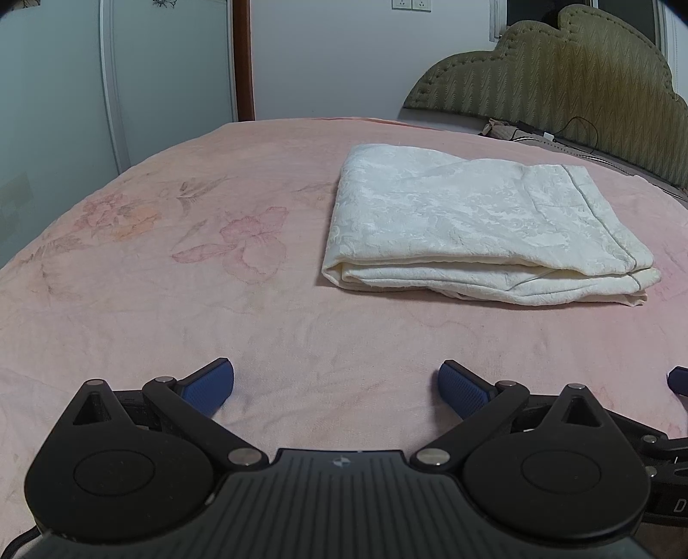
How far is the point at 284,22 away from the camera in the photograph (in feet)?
3.655

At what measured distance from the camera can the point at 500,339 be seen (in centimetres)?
16.4

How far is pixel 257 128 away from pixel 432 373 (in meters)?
0.602

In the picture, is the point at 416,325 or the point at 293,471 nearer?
the point at 293,471

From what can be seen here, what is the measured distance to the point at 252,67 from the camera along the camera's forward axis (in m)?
1.275

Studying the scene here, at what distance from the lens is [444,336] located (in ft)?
0.546

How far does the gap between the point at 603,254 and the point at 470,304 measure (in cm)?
13.6

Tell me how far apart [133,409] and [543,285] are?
222 millimetres

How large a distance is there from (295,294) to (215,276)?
0.190 ft

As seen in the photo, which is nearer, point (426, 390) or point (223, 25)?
point (426, 390)

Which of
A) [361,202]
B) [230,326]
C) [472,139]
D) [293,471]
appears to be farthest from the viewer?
[472,139]

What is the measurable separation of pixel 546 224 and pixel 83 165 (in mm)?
953

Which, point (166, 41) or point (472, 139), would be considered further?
point (166, 41)

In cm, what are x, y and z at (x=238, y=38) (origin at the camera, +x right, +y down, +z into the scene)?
(-50.3, -120.4, 113.5)

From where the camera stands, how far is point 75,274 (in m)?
0.192

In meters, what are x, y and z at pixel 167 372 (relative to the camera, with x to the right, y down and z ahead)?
(-0.087, 0.043, 0.139)

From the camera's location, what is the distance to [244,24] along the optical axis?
1.096 metres

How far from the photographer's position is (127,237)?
23.6cm

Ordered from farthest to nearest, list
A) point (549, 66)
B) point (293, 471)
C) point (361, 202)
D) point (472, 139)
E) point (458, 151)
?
point (549, 66) > point (472, 139) > point (458, 151) > point (361, 202) > point (293, 471)

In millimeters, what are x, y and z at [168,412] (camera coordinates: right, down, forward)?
(-47, 34, 73)

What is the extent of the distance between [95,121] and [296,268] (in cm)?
84.6

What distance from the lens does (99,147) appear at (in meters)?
0.620

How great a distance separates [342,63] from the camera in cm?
121.9
